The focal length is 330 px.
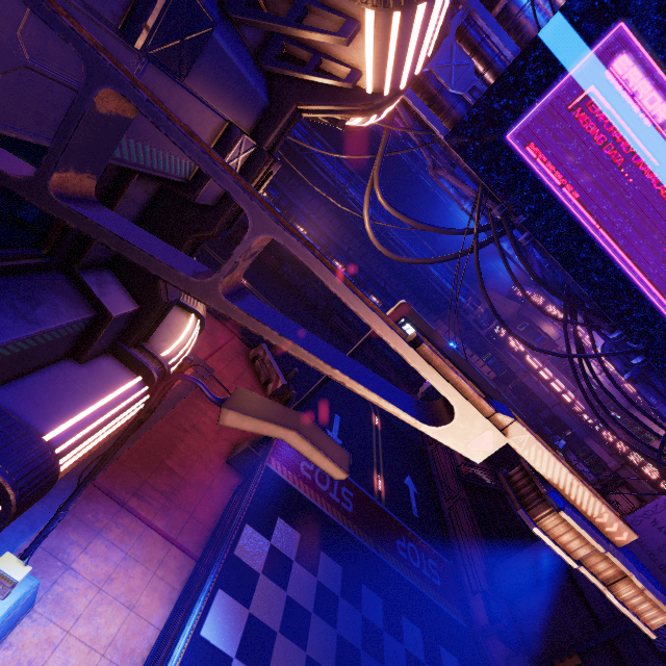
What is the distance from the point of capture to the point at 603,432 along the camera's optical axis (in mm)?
32812

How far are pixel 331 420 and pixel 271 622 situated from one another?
383 inches

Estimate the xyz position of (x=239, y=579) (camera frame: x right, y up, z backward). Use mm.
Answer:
(-2310, -6103, -8258)

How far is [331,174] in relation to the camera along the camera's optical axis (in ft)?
93.0

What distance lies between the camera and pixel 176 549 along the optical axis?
24.7ft

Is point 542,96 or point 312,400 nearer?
point 542,96

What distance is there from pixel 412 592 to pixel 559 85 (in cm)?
1596

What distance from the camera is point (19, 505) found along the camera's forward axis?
257 cm

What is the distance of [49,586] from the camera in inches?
225

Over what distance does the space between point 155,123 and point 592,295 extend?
11074mm

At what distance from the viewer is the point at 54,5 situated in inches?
38.1

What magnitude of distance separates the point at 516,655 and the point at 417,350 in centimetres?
1978

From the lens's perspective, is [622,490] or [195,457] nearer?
[195,457]

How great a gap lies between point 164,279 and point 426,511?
1986cm

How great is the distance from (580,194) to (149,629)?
515 inches

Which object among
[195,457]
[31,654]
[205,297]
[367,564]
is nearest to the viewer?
[205,297]

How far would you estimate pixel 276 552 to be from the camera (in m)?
9.52

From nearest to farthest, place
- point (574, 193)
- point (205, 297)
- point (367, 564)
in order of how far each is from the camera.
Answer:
point (205, 297) < point (574, 193) < point (367, 564)

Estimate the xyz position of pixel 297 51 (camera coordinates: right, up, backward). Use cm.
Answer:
(-30, 234, -276)

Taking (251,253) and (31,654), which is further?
(31,654)

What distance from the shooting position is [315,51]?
8.80 feet

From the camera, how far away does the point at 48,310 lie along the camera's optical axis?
302 centimetres

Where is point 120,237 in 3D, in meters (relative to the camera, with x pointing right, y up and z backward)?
(-0.64, 0.29, -1.01)
